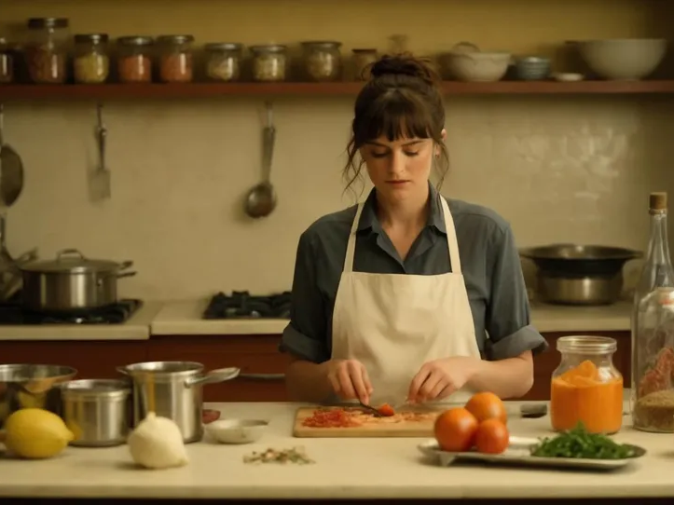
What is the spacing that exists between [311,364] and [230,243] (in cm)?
199

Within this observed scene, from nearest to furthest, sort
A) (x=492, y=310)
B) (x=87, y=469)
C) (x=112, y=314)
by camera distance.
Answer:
(x=87, y=469), (x=492, y=310), (x=112, y=314)

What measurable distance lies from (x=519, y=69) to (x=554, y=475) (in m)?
2.60

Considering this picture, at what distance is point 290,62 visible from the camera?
4633 millimetres

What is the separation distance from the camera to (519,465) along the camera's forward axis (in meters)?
2.17

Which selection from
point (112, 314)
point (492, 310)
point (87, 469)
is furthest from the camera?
point (112, 314)

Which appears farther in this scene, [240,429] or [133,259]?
[133,259]

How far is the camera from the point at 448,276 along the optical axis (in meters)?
2.81

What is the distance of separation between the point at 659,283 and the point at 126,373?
113 cm

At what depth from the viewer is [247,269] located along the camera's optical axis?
473 cm

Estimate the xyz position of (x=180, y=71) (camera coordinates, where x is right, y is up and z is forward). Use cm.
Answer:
(-59, 68, 444)

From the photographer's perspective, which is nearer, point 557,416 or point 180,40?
point 557,416

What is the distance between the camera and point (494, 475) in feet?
6.97

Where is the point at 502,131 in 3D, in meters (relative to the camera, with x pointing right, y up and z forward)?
(0.66, 0.48, 4.70)

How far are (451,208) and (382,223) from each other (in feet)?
0.56

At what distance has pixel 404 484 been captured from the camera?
207 centimetres

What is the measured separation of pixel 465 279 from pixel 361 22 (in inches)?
80.7

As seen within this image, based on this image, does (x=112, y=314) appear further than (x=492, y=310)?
Yes

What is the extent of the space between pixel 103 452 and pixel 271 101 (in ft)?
8.36

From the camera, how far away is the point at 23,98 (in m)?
4.59

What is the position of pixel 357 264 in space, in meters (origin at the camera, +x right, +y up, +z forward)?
(0.05, -0.03, 2.87)

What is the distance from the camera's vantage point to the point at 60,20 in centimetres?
445

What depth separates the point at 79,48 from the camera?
4450mm
